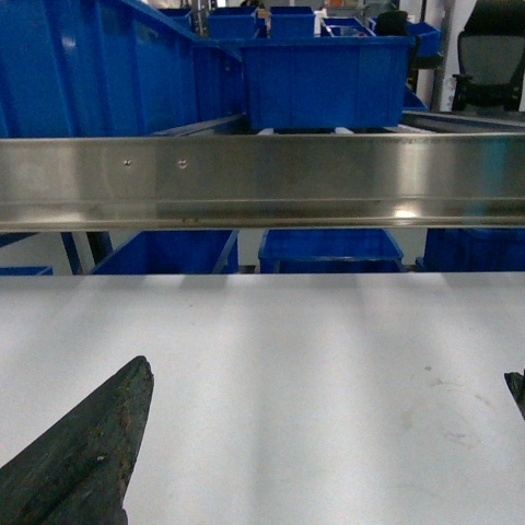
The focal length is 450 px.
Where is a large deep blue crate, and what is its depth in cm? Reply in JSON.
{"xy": [305, 82], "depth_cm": 90.7}
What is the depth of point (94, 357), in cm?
43.3
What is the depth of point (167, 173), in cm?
45.5
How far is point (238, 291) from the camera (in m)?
0.533
